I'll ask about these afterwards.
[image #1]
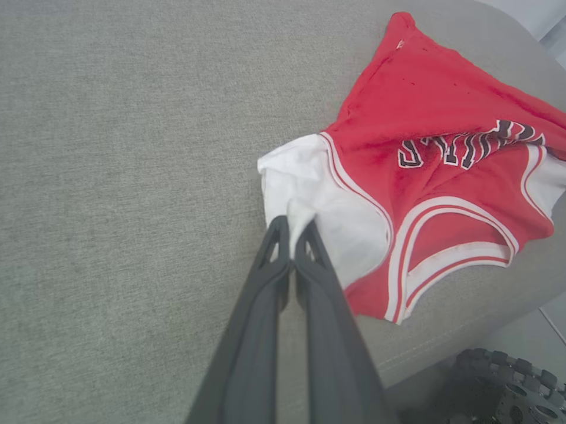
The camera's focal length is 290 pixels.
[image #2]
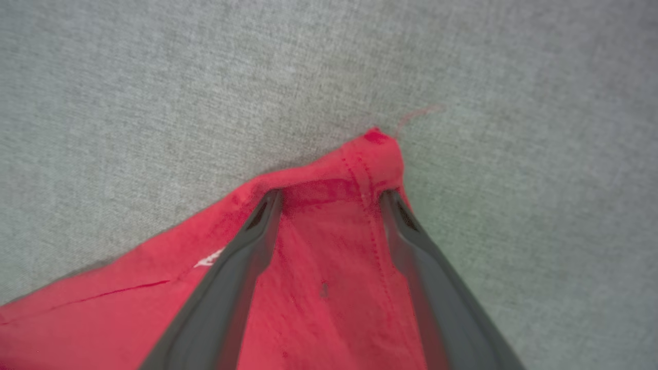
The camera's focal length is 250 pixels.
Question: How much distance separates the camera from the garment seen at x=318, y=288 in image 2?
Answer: Depth: 107 mm.

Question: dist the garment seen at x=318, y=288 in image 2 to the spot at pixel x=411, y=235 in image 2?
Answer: Around 51 mm.

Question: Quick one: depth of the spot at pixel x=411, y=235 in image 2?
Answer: The depth is 78 mm.

